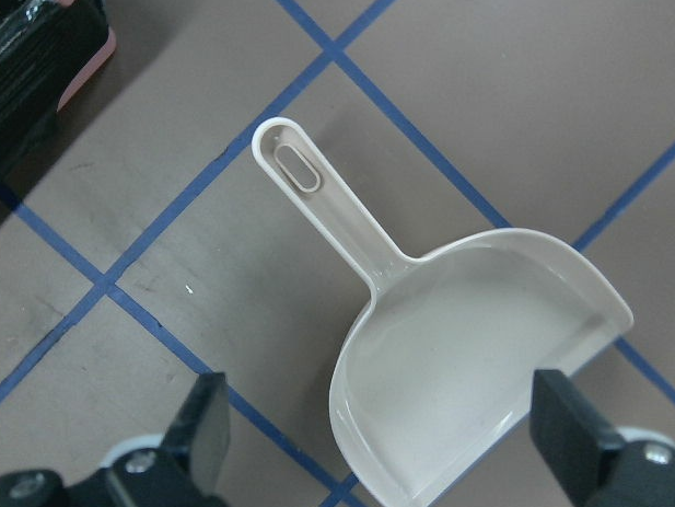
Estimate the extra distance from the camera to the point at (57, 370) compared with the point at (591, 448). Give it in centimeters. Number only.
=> 27.0
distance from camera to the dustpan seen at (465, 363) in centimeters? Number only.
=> 39.0
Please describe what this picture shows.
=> A pale dustpan lies on a grey surface marked with blue lines, with dark gripper fingers visible at the bottom edge and a dark object with a pink edge in the upper left corner.
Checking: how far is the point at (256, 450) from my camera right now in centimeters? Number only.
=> 39.1
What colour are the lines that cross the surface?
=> Blue.
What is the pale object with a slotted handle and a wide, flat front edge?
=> It is a dustpan.
